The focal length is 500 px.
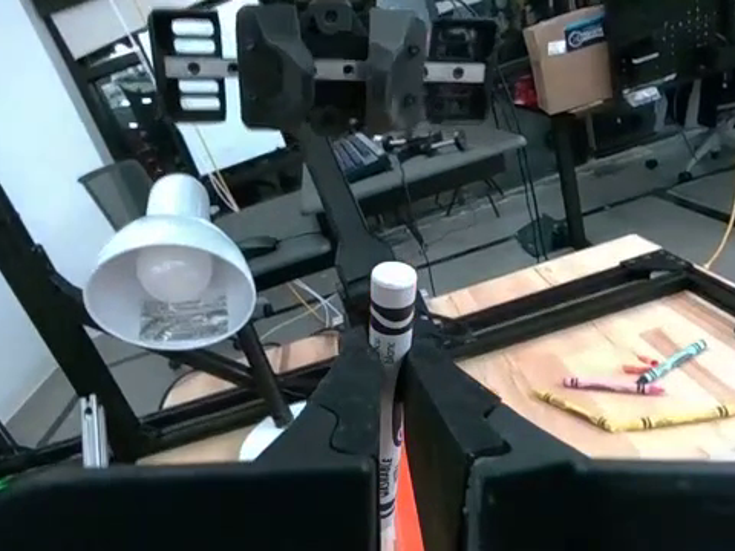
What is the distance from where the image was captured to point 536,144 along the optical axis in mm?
3339

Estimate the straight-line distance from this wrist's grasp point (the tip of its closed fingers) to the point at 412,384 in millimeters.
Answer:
23

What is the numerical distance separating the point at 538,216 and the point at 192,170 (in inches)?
83.84

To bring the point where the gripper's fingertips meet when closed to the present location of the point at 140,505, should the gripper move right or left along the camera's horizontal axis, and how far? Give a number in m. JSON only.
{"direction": "left", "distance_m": 0.023}

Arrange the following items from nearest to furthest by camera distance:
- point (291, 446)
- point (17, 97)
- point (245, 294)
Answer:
point (291, 446) → point (245, 294) → point (17, 97)

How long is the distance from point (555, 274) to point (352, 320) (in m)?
0.338

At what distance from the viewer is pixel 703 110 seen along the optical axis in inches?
104.60

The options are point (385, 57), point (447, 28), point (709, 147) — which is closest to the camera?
point (385, 57)

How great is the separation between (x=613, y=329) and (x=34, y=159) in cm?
320.6

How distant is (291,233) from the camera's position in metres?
1.091

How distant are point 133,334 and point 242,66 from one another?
0.872 ft

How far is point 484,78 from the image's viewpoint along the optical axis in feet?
0.923

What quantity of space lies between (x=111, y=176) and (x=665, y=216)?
2.990 m

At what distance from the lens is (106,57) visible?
313.7cm

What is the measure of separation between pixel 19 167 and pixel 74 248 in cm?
53.3

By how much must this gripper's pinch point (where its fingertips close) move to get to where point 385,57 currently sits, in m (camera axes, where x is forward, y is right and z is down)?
(0.120, 0.001, -0.120)

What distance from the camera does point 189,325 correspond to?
0.442 m

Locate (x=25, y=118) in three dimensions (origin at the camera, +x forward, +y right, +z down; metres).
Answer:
(2.778, -1.976, -0.905)

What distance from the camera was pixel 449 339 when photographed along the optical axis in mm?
638

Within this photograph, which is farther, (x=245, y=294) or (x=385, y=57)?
(x=245, y=294)

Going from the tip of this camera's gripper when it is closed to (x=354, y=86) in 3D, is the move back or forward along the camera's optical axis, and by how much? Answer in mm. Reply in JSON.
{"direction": "forward", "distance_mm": 164}

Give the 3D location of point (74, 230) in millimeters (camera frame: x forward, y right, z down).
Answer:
(2953, -1788, -275)

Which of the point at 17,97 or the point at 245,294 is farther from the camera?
the point at 17,97

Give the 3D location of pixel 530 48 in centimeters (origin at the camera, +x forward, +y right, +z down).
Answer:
(215.1, 70.1, -98.0)

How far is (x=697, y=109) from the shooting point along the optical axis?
2618 mm

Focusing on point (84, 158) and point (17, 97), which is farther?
point (84, 158)

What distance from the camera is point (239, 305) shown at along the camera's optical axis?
43.0 centimetres
